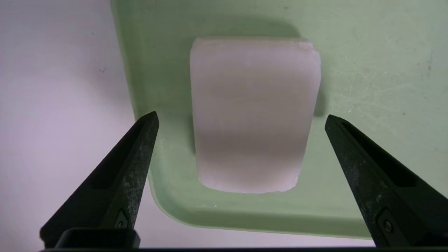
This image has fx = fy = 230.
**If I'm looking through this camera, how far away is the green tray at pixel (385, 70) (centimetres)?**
12 centimetres

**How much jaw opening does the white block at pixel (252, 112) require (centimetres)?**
6 centimetres

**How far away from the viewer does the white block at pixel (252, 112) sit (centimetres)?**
11 centimetres

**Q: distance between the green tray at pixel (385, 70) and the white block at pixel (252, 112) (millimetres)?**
78 millimetres

